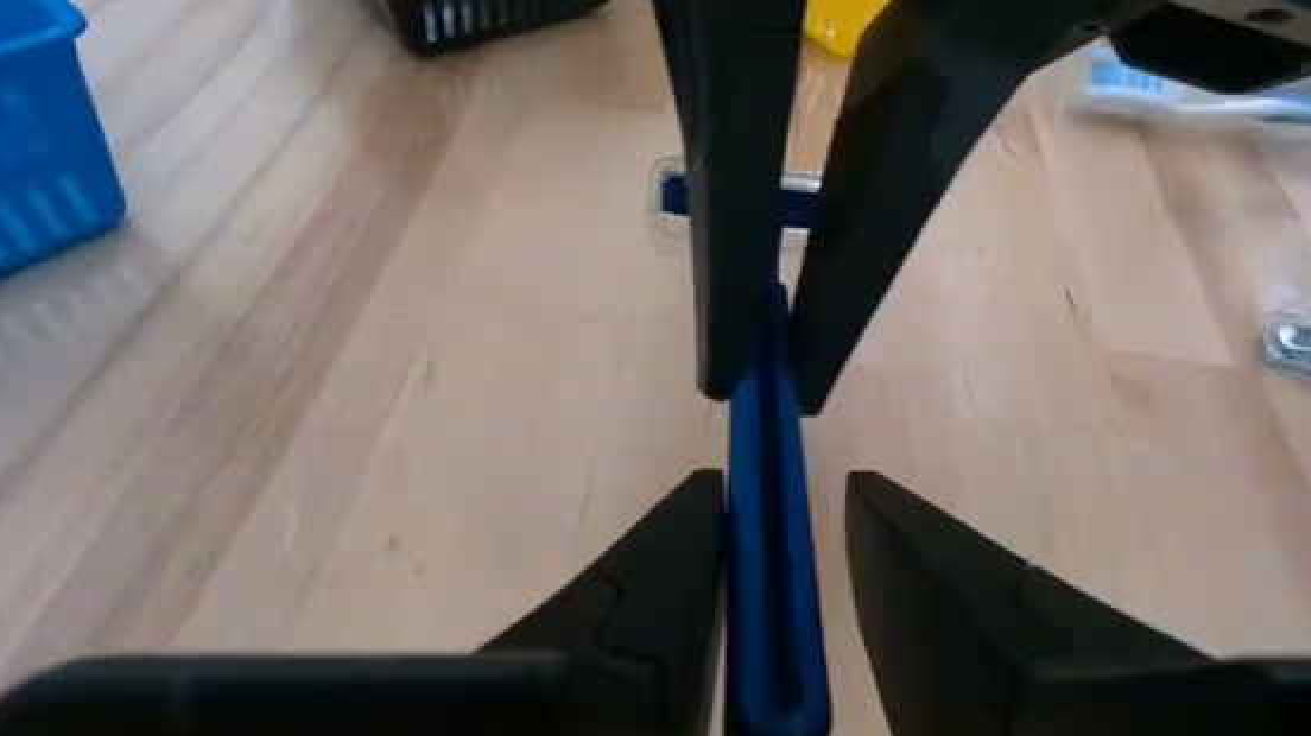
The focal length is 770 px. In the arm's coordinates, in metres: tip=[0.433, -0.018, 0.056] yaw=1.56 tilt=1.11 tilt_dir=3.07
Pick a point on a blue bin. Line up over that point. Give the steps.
Blue bin: at (39, 202)
Spot straight below the gripper: (789, 512)
Offset right in the picture ≈ -0.173 m
Offset up in the picture ≈ 0.097 m
Picture right, in the arm's axes = (cos(yaw), sin(yaw)) = (cos(1.56), sin(1.56)) = (0.011, 1.000)
Picture up, in the arm's axes = (-sin(yaw), cos(yaw)) = (-1.000, 0.011)
Move = offset right · picture right + offset up · picture up = -0.173 · (0.011, 1.000) + 0.097 · (-1.000, 0.011) = (-0.099, -0.172) m
Goal = tip + move = (0.433, -0.018) + (-0.099, -0.172) = (0.334, -0.190) m
Length of the move = √((-0.099)² + (-0.172)²) = 0.198 m
Lined up to begin with (within 0.02 m)? 0.198 ≥ 0.02, so no
